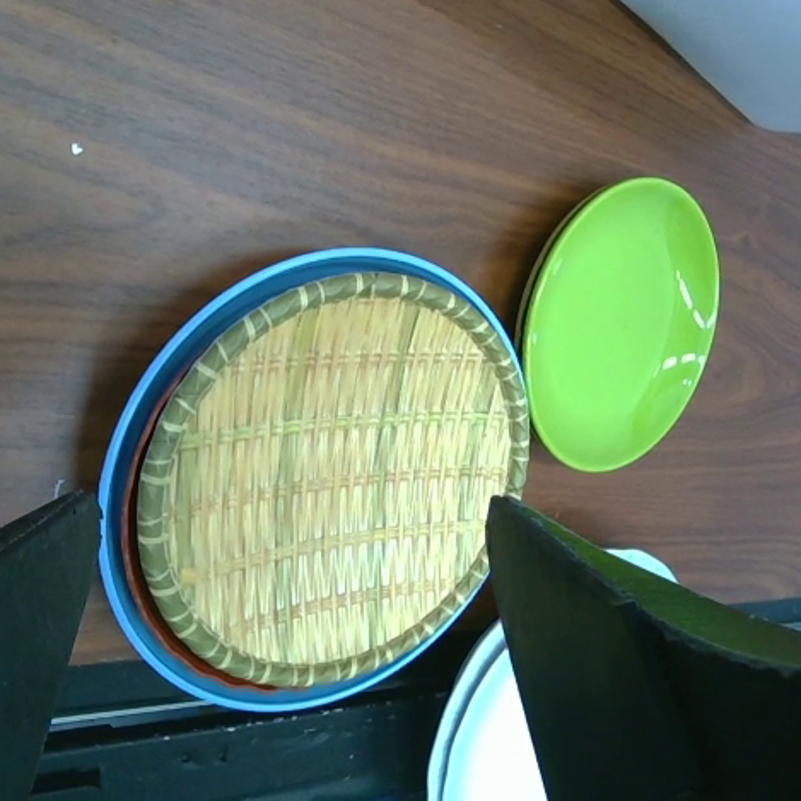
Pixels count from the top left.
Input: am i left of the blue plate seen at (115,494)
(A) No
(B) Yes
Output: A
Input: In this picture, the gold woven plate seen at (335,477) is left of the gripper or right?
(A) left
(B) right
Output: B
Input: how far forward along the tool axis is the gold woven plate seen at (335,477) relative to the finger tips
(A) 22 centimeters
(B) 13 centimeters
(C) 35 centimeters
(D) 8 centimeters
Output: D
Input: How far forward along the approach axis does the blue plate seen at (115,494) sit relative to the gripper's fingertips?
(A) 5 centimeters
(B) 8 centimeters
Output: A
